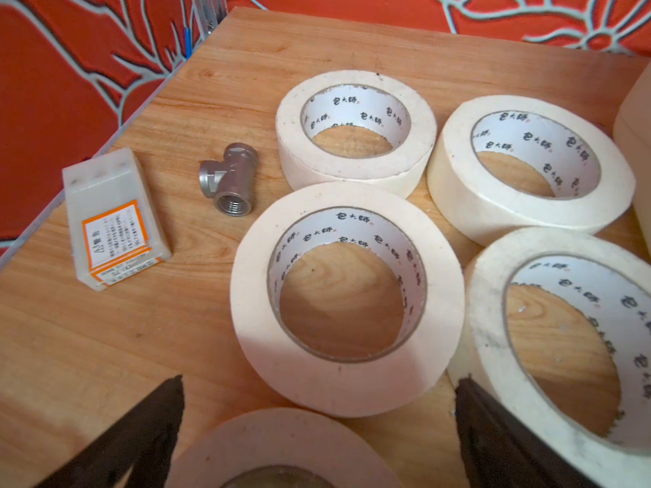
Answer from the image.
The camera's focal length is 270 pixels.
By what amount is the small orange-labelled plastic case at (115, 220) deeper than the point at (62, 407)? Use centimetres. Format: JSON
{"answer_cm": 3.4}
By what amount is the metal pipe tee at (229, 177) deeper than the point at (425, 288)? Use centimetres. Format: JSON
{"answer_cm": 4.7}
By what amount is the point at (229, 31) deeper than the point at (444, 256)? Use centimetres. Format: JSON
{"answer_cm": 18.0}
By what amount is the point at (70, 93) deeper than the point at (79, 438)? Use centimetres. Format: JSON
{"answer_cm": 10.8}
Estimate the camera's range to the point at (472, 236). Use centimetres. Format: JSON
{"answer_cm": 19.0}
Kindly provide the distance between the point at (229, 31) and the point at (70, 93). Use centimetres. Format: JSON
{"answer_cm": 18.7}
